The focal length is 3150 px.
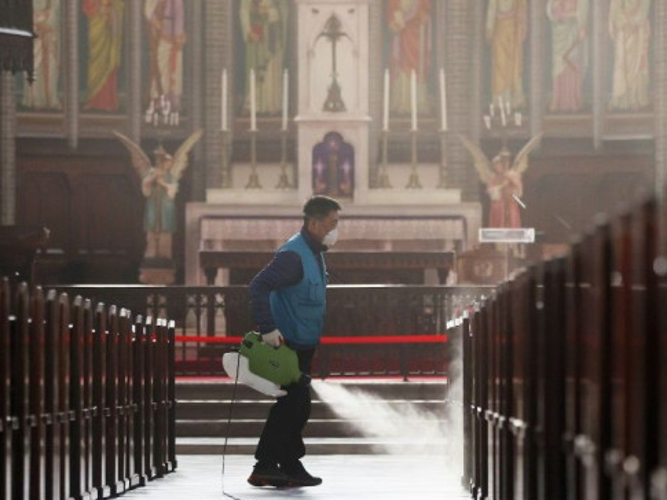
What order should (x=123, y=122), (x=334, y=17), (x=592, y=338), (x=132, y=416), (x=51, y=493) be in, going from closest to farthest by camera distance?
1. (x=592, y=338)
2. (x=51, y=493)
3. (x=132, y=416)
4. (x=334, y=17)
5. (x=123, y=122)

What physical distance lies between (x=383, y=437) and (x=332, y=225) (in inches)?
316

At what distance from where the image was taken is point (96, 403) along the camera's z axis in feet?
54.3

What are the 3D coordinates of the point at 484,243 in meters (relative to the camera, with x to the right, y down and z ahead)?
(1.75, -0.07, 36.46)

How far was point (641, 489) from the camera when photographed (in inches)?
274

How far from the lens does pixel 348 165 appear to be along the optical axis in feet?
125

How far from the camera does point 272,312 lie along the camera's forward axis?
17.6 metres

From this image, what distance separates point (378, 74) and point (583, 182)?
3643 mm

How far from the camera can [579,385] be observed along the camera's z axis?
9.09m

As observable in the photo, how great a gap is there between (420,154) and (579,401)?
119 ft

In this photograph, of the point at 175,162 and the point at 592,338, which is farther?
the point at 175,162

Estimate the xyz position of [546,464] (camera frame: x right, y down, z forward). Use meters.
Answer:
(0.70, 0.71, 10.35)

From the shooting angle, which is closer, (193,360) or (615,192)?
(193,360)

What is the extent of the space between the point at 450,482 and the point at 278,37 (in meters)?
27.2

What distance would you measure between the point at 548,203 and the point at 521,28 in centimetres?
281

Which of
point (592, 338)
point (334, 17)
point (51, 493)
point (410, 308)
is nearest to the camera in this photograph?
point (592, 338)

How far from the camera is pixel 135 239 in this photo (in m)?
44.3

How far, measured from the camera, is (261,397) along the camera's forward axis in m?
26.4

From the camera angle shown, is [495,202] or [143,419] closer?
[143,419]

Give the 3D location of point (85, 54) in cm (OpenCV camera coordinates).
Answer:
(-357, -283, 4541)

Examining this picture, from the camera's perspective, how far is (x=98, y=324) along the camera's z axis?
16306 mm

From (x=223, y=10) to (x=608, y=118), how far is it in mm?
5840

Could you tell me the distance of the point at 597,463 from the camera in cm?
821
